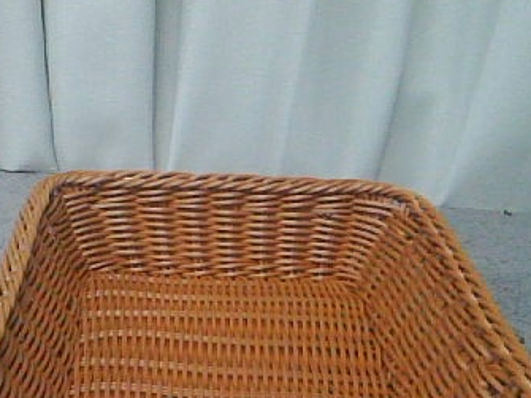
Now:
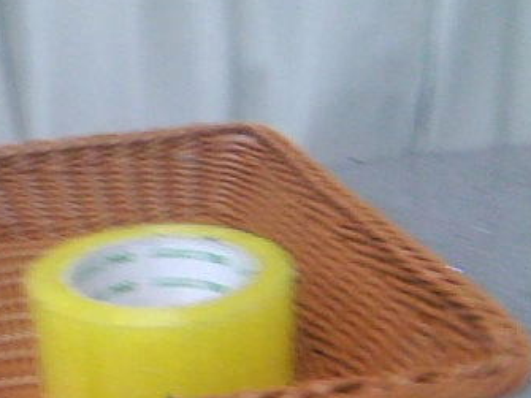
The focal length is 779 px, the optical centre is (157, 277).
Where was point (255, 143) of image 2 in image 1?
[405, 213]
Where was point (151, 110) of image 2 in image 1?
[295, 128]
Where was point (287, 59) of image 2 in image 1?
[457, 95]
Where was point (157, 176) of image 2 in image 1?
[292, 228]
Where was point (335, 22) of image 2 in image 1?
[521, 68]
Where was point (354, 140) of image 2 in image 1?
[512, 192]
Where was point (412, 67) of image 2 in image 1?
out of view
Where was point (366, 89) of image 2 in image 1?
out of view
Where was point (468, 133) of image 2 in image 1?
out of view
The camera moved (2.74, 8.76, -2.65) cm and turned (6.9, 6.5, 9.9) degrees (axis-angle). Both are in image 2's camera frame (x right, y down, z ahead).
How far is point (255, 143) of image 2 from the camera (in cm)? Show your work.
In image 1: (405, 213)
Lens distortion: small
With the camera's turn undone = (405, 213) rotated by (-6.9, -6.5, -9.9) degrees = (304, 274)
Disparity in y = 274 - 143 = 131 px
Pixels from centre = 274 - 277 = -3 px
Depth = (focal length × move down - pixels from centre × move ahead) / disparity = (779 × 8.76 - (-3) × (-2.65)) / 131 = (6824.04 - 7.95) / 131 = 6816.09 / 131 = 52.0 cm
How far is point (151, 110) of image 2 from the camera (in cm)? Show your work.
In image 1: (295, 128)
Lens distortion: small
With the camera's turn undone = (295, 128) rotated by (-6.9, -6.5, -9.9) degrees = (185, 211)
Disparity in y = 211 - 110 = 101 px
Pixels from centre = 211 - 277 = -66 px
Depth = (focal length × move down - pixels from centre × move ahead) / disparity = (779 × 8.76 - (-66) × (-2.65)) / 101 = (6824.04 - 174.9) / 101 = 6649.14 / 101 = 65.8 cm
